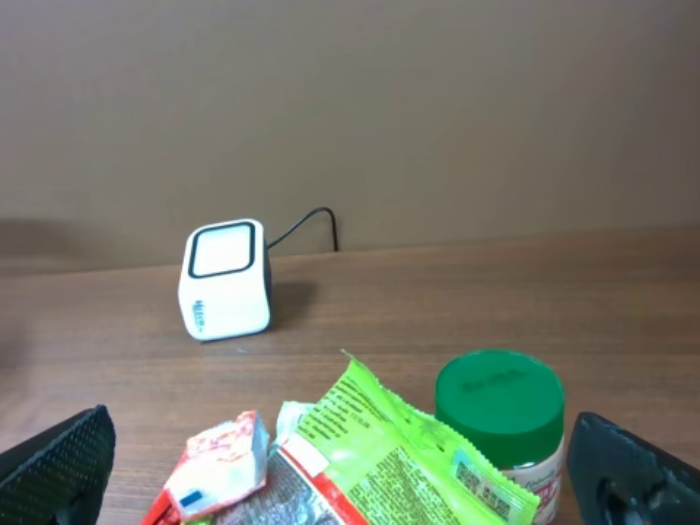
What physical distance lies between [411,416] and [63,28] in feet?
2.040

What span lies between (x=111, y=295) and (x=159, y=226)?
4.62 inches

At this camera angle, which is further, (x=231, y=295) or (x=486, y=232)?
(x=486, y=232)

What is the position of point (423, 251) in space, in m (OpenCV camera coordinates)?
(0.095, -0.014, 0.615)

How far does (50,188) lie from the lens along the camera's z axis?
682mm

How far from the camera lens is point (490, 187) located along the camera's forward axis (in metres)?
0.588

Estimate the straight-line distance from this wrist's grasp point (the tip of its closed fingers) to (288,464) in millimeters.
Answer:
181

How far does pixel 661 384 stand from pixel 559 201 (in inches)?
11.38

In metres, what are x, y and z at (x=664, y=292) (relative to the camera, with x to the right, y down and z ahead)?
(0.301, 0.029, 0.455)

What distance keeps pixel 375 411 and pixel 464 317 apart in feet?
0.737

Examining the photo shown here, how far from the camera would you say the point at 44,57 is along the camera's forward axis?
590mm

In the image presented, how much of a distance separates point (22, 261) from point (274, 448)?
2.261ft

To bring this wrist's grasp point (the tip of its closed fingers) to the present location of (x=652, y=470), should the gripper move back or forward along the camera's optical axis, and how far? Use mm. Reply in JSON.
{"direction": "back", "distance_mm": 24}

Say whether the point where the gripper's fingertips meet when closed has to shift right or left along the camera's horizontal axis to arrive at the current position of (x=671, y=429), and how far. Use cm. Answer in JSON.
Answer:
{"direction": "right", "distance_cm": 21.3}

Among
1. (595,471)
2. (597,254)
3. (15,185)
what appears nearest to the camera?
(595,471)

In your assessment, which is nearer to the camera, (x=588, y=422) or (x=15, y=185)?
(x=588, y=422)

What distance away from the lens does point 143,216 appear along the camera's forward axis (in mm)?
679

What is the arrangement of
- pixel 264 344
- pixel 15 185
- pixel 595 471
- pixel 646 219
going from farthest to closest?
pixel 15 185, pixel 646 219, pixel 264 344, pixel 595 471

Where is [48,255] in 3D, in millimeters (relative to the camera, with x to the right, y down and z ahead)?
(-479, -10, 739)

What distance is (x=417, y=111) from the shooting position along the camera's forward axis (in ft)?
1.830

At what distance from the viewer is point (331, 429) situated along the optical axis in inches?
10.51

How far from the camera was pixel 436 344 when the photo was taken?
43.2 centimetres

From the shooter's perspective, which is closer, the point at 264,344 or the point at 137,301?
the point at 264,344

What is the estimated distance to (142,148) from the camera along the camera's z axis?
63.1 centimetres

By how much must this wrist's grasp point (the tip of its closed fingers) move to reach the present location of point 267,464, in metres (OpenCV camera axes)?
(-0.044, 0.079, 0.169)

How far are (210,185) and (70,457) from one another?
595 mm

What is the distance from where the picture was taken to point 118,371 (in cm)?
46.6
